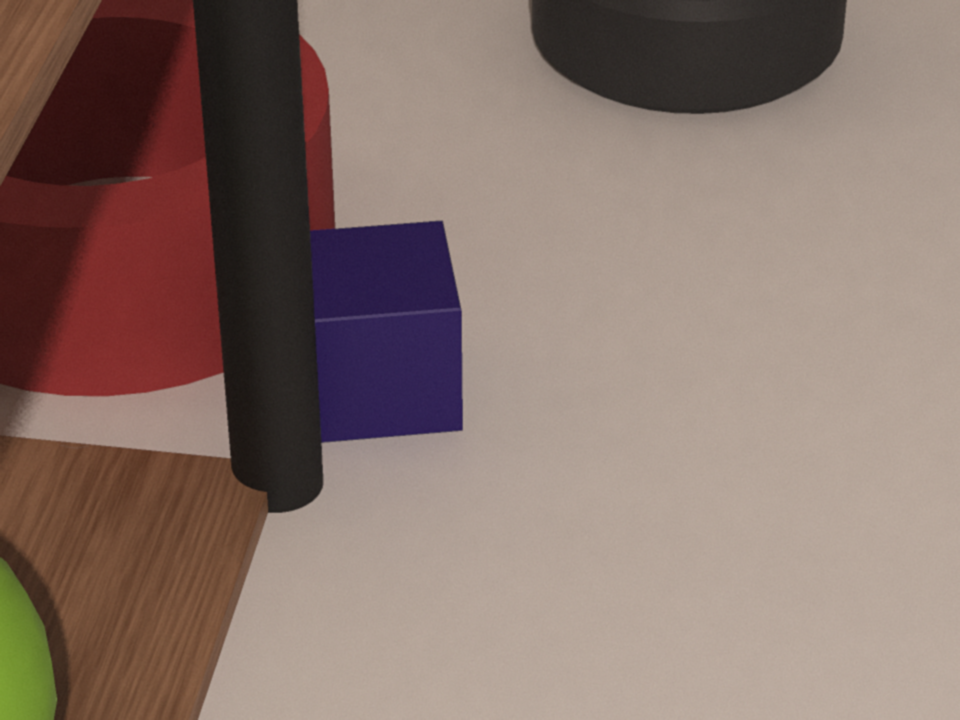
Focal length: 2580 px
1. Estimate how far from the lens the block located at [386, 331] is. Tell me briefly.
Around 573 mm.
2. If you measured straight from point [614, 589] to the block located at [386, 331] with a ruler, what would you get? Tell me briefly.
approx 77 mm
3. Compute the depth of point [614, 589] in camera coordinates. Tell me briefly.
I'd say 551 mm.
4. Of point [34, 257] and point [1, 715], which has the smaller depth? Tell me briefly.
Point [1, 715] is nearer.
